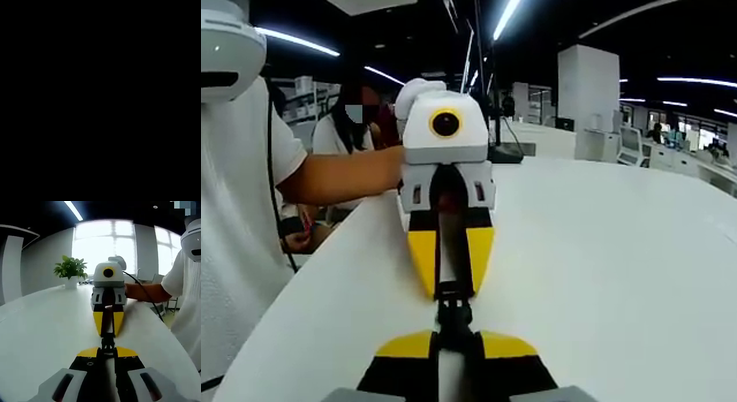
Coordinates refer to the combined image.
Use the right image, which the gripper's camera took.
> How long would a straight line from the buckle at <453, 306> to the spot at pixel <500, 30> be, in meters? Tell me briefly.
4.712 m or so.
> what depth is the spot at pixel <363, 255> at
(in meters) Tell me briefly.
Close to 0.207 m.
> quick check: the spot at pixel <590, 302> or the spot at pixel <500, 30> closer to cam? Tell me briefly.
The nearer one is the spot at pixel <590, 302>.
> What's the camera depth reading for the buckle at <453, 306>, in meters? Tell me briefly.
Close to 0.137 m.
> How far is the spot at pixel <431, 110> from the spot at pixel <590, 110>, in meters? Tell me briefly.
Somewhere around 4.778 m.
